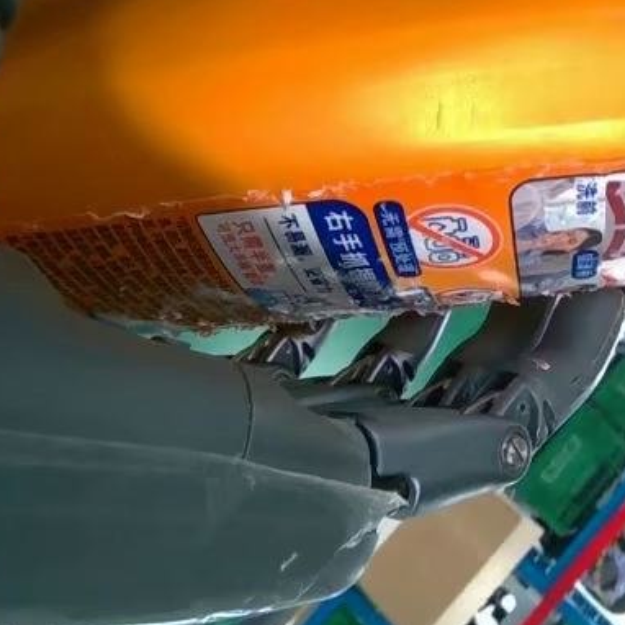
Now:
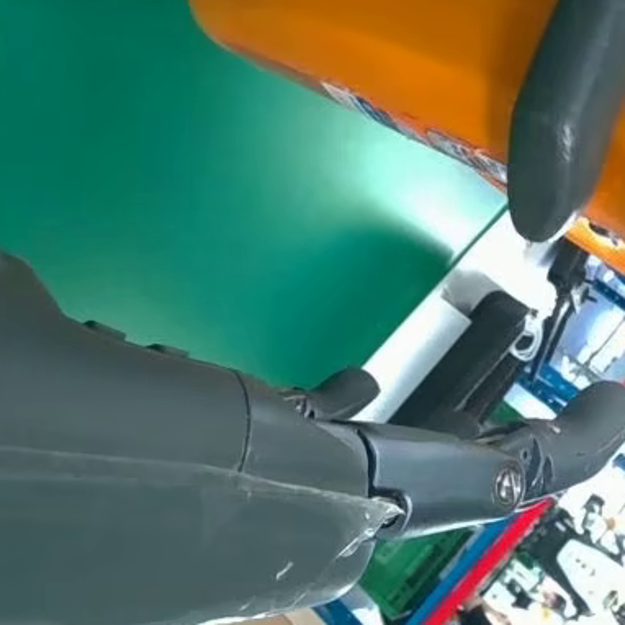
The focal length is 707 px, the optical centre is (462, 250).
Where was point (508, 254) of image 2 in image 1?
out of view
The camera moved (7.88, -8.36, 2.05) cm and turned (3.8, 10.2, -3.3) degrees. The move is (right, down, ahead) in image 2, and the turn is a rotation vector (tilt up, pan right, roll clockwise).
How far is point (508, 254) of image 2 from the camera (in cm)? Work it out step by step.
In image 1: out of view, so can't triangulate
Depth ≈ 89.7 cm
